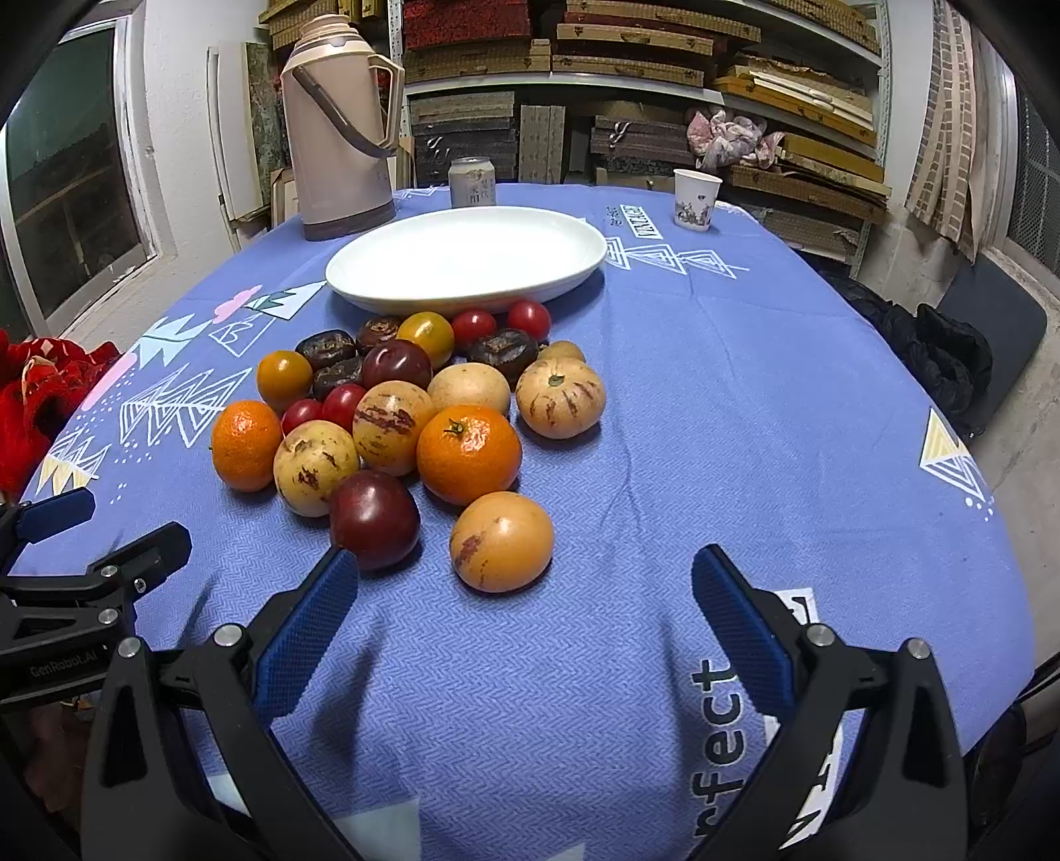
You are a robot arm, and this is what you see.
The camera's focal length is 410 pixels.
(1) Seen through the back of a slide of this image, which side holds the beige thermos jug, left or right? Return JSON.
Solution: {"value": "right"}
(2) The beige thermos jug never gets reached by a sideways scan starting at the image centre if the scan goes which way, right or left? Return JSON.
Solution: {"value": "right"}
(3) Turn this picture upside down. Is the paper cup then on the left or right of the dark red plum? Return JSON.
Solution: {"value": "left"}
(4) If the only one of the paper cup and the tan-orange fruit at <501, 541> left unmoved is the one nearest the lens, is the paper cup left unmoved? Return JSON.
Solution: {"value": "no"}
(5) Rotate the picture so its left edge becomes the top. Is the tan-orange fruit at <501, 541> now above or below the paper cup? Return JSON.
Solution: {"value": "above"}
